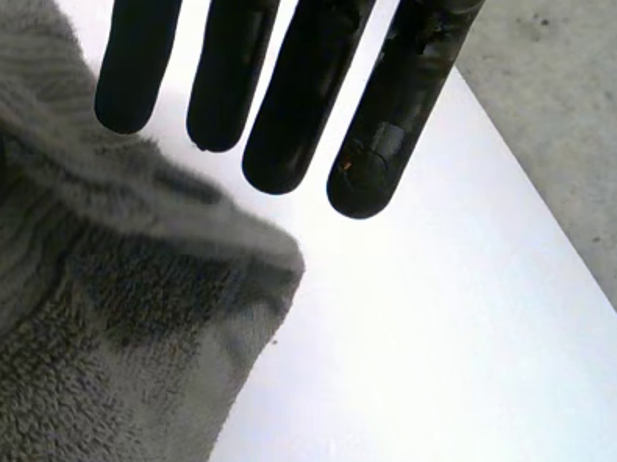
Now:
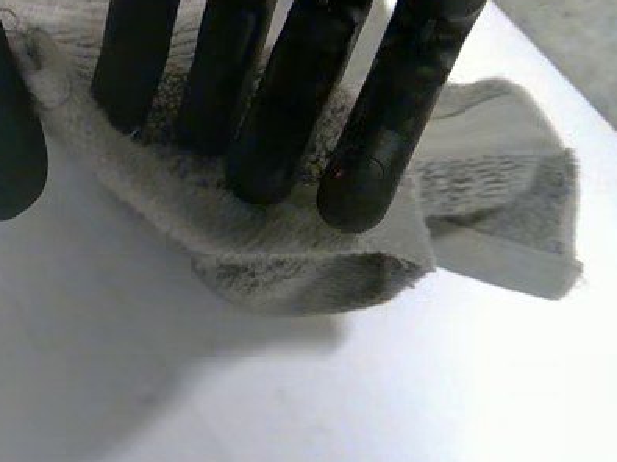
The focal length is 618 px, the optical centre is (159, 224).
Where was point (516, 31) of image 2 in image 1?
[460, 80]
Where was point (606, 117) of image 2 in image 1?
[528, 174]
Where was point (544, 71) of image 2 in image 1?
[480, 122]
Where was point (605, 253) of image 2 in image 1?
[507, 306]
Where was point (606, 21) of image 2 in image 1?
[541, 85]
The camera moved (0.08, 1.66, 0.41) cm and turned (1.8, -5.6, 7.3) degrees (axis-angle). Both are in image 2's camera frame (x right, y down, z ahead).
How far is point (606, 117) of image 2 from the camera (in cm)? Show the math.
Match in image 1: (528, 174)
Lens distortion: too large to triangulate
Depth: about 52.7 cm
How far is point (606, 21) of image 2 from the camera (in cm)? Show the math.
Match in image 1: (541, 85)
Lens distortion: too large to triangulate
Depth: about 50.9 cm
